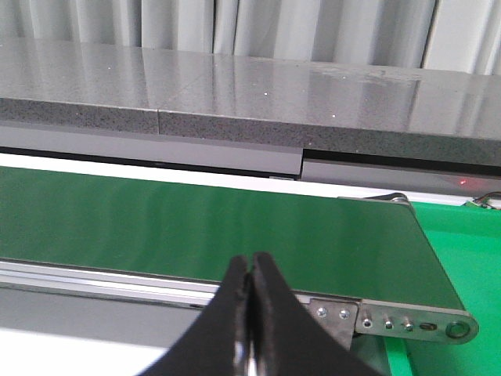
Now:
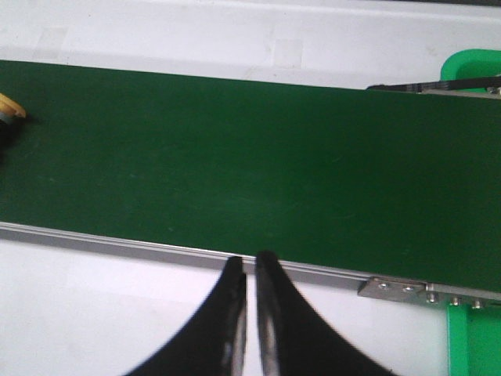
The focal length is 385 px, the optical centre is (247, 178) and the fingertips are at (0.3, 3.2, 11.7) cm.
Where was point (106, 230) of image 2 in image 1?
[51, 259]
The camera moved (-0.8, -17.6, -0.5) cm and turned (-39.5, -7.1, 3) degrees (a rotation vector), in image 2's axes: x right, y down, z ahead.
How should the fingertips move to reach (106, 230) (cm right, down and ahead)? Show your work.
Same point in image 1: (51, 259)
Lens distortion: small
With the camera's turn undone = (51, 259) rotated by (39.5, 7.1, -3) degrees = (92, -10)
Shift in y = -10 - 230 = -240 px
Pixels from centre = -10 - 178 = -188 px
Depth = (focal length * move down - pixels from centre * move ahead) / shift = (385 * (-17.6) - (-188) * (-0.5)) / (-240) = (-6776 - 94) / (-240) = -6870 / (-240) = 28.6 cm
Right of the camera = (x - centre x) * depth / focal length = (106 - 247) * 28.6 / 385 = -10.5 cm
Down from the camera = (y - centre y) * depth / focal length = (230 - 178) * 28.6 / 385 = 3.9 cm
Offset = (right, down, depth) - fingertips = (-10.5, 3.9, 28.6) - (0.3, 3.2, 11.7) = (-10.8, 0.7, 16.9) cm
Would closing now pinch that exact spot? no
